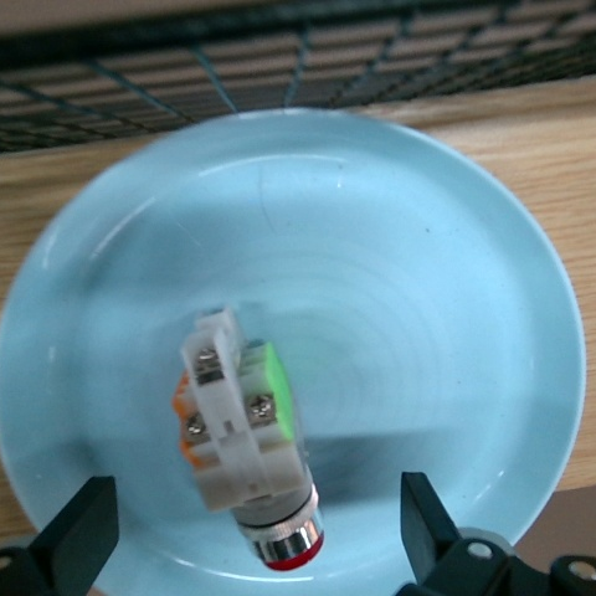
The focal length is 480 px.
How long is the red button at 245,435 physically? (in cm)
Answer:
8.3 centimeters.
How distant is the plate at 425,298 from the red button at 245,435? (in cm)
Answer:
7.6 centimeters.
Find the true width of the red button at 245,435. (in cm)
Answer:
3.1 centimeters.
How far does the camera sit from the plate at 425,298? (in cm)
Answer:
16.2 centimeters.
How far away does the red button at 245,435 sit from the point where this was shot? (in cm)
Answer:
13.0 centimeters.
